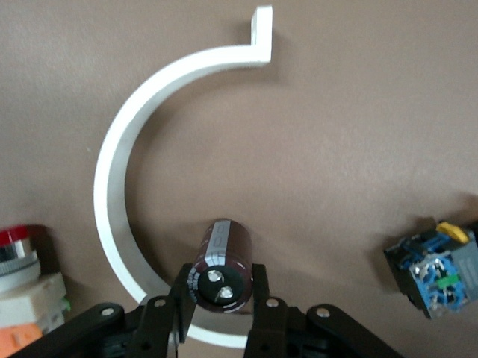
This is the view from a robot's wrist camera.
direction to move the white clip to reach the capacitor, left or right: right
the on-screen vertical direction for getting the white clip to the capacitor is down
